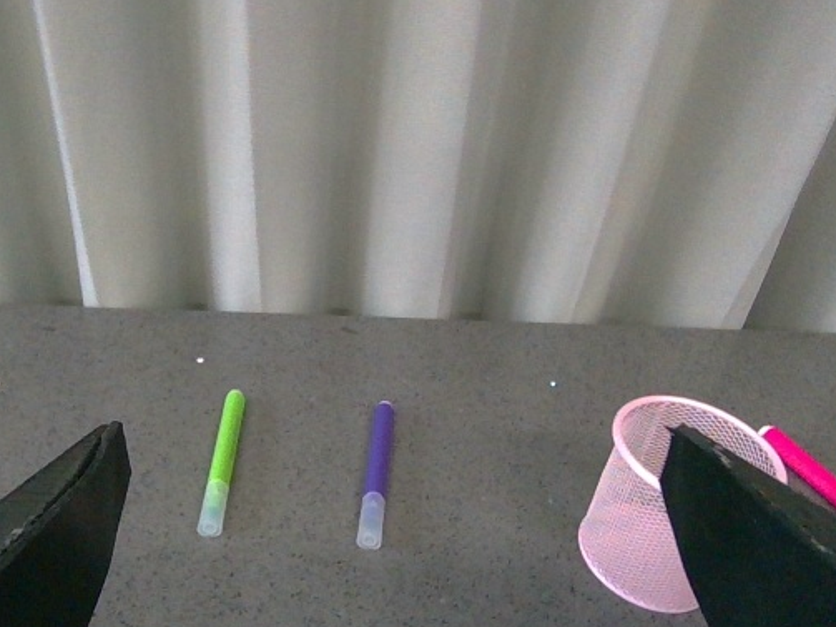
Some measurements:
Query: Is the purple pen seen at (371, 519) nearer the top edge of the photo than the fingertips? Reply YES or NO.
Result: NO
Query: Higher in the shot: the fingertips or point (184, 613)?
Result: the fingertips
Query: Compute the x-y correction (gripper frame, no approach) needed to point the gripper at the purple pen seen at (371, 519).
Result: 2.0 centimetres right, then 26.7 centimetres down
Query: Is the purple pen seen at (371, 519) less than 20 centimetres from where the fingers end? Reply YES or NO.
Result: NO
